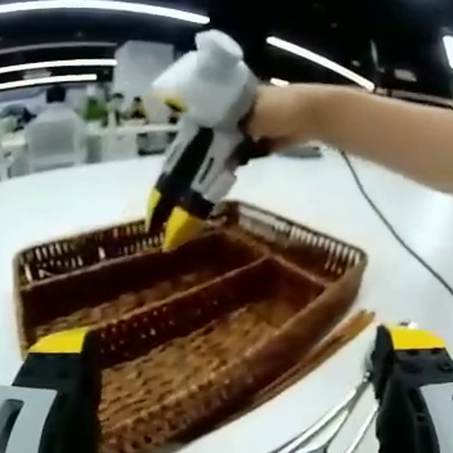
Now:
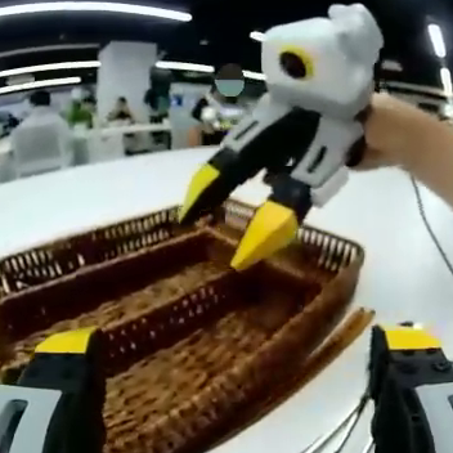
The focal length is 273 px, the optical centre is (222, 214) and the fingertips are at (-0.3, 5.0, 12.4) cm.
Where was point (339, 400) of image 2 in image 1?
[339, 387]
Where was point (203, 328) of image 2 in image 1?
[218, 320]
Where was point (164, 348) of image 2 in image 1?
[180, 336]
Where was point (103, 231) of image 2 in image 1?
[125, 227]
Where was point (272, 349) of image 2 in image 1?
[278, 341]
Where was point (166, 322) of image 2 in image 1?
[184, 312]
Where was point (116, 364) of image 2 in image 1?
[137, 349]
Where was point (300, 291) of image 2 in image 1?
[306, 290]
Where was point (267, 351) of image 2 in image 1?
[273, 343]
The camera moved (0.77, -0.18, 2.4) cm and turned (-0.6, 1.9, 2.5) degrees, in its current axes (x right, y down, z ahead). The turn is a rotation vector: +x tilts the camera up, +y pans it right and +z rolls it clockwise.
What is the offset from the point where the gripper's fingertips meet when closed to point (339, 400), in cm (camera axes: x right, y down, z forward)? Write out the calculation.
Same point in image 1: (339, 387)
Lens distortion: too large to triangulate
Depth by eye ≈ 15.4 cm
Right of the camera ≈ 8.7 cm
Down from the camera ≈ 13.9 cm
From the fingertips = (right, down, depth) − fingertips = (8.7, 13.9, 15.4) − (-0.3, 5.0, 12.4) = (9.0, 8.9, 3.0) cm
Between the fingers? no
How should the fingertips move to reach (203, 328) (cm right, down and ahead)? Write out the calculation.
Same point in image 1: (218, 320)
Lens distortion: too large to triangulate
Depth by eye ≈ 22.5 cm
Right of the camera ≈ -1.6 cm
Down from the camera ≈ 10.1 cm
From the fingertips = (right, down, depth) − fingertips = (-1.6, 10.1, 22.5) − (-0.3, 5.0, 12.4) = (-1.3, 5.1, 10.1) cm
Between the fingers? no
